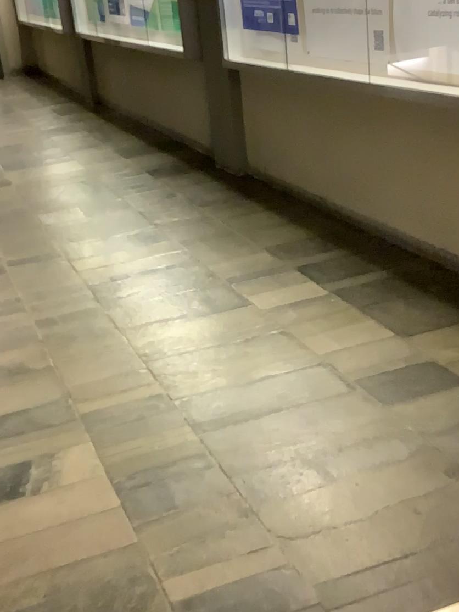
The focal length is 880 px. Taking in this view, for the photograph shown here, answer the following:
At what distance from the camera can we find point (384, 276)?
3921 mm

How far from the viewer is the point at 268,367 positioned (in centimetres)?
311

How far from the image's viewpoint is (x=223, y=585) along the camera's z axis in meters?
2.04

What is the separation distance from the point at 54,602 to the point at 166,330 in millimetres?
1598

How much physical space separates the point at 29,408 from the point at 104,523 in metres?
0.80

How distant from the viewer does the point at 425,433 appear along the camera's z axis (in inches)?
101

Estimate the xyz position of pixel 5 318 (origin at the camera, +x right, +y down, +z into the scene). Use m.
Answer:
(-0.99, 0.05, 3.84)

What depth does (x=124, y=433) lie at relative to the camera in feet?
9.10

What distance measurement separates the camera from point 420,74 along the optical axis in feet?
11.8

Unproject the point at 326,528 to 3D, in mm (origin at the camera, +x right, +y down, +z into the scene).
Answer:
(243, 558, 2206)

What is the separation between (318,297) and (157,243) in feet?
4.04

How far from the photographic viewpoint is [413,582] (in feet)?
6.52

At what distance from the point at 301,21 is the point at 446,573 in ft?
10.9

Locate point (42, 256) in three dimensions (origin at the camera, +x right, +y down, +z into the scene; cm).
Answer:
(-99, -26, 462)

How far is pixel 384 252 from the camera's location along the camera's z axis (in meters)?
4.21

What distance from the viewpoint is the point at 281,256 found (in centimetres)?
429
